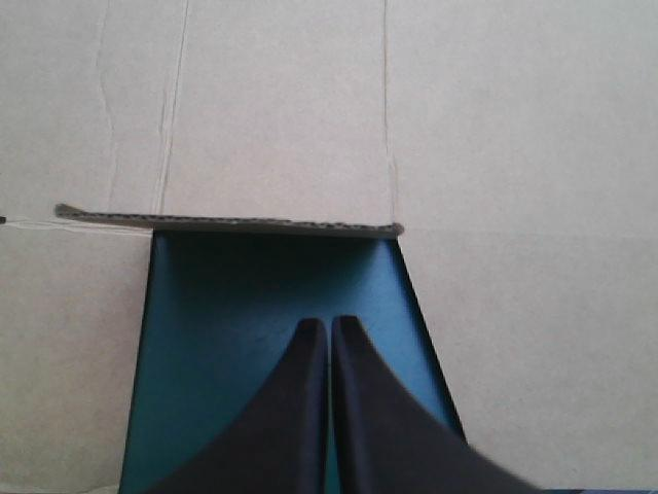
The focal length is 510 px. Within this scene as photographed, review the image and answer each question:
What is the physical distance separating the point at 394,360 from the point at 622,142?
157mm

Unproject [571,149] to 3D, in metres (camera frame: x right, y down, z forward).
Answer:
(0.120, -0.035, 0.250)

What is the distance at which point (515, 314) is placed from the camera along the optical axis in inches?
8.79

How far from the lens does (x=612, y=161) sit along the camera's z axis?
0.250m

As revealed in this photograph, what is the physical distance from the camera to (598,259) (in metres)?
0.234

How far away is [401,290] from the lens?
0.731 ft

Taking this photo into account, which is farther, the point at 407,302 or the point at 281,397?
the point at 407,302

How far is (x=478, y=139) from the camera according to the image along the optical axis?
9.74 inches

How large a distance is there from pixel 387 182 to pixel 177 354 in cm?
11.8

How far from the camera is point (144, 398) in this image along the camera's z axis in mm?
198

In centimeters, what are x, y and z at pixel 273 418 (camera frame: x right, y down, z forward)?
(-0.8, 2.9, 7.6)

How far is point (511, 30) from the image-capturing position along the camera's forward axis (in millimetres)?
268

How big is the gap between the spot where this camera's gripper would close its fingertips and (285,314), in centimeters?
8.9

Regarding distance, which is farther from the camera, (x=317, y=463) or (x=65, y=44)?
(x=65, y=44)

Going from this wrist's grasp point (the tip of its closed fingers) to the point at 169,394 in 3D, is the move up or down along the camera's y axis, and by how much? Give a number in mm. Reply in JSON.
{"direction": "down", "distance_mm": 35}

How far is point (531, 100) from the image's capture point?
10.09 inches

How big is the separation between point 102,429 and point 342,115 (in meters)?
0.169

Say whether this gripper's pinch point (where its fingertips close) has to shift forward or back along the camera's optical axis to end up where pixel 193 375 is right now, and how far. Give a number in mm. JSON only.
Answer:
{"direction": "forward", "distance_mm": 77}

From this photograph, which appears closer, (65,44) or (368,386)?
(368,386)

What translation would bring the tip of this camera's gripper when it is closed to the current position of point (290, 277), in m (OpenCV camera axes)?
(-0.016, -0.008, 0.092)

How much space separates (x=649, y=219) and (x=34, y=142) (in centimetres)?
28.5

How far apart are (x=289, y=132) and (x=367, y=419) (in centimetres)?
18.2

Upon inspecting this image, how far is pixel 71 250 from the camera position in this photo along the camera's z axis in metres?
0.218

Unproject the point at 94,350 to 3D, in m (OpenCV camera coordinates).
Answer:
(-0.093, 0.052, 0.206)

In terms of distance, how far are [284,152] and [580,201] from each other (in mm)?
141
